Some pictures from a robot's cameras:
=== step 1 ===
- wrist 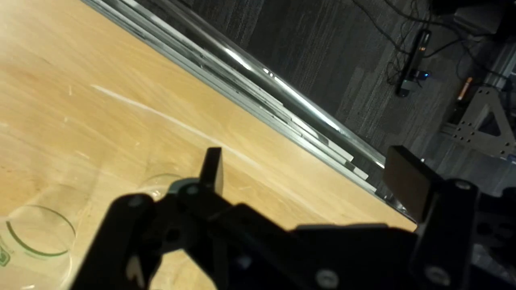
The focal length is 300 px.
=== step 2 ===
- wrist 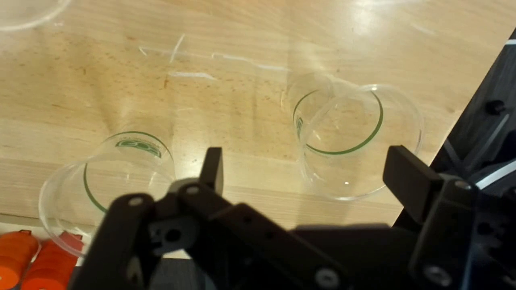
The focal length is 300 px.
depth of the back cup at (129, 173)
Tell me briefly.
The back cup at (129, 173) sits about 0.3 m away.
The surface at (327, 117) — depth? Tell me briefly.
Roughly 0.3 m.
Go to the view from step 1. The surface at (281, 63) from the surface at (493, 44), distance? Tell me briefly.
About 1.2 m, straight-line.
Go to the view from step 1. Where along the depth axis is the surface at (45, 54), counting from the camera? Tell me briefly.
Somewhere near 0.3 m.
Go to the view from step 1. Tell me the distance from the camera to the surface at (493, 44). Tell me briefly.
Depth: 1.6 m.
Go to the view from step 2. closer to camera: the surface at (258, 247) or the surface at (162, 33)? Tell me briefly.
the surface at (258, 247)
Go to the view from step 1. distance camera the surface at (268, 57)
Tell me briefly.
1.3 m, roughly.
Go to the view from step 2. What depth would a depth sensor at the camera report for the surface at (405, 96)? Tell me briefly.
Looks like 0.3 m.
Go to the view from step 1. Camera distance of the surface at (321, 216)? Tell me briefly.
Roughly 0.4 m.
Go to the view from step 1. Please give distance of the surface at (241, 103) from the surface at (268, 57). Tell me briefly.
It's about 1.0 m.
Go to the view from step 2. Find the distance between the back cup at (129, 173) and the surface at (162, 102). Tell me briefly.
The distance is about 0.1 m.
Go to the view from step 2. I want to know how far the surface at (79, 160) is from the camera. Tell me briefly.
The depth is 0.3 m.
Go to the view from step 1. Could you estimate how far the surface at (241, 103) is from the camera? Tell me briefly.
Approximately 0.4 m.
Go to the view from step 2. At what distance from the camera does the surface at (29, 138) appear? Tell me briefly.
0.3 m, roughly.
